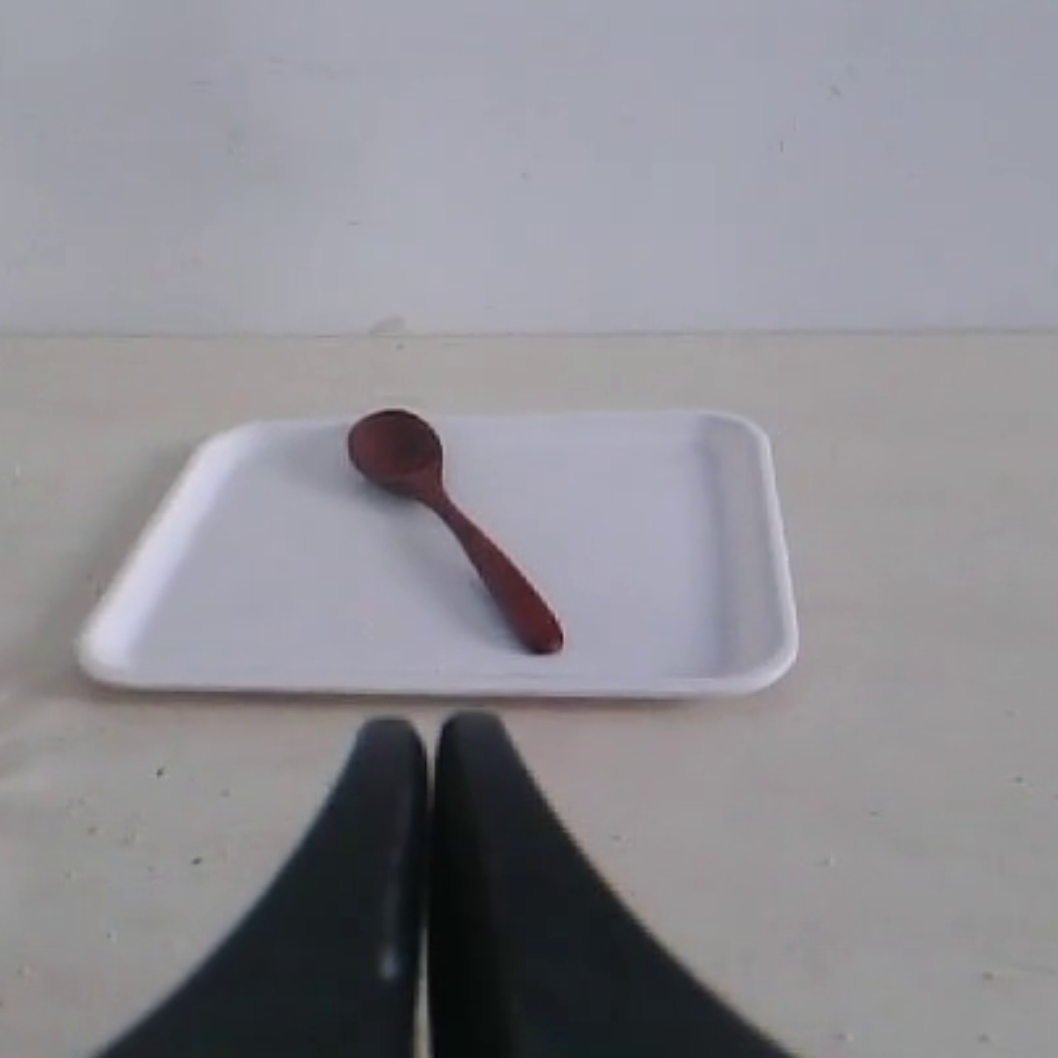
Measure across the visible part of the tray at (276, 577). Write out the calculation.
Real span ≈ 26.1 cm
Edges: (129, 555), (786, 555)
Span in pixels = 786 − 129 = 657 px
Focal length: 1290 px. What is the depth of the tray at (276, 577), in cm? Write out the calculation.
Distance = focal length × real span / span in pixels = 1290 × 26.1 / 657 = 51.2 cm
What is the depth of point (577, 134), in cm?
64.4
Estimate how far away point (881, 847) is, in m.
0.374
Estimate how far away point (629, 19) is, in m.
0.610
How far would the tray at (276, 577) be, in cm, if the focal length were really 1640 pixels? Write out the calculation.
Distance = focal length × real span / span in pixels = 1640 × 26.1 / 657 = 65.2 cm
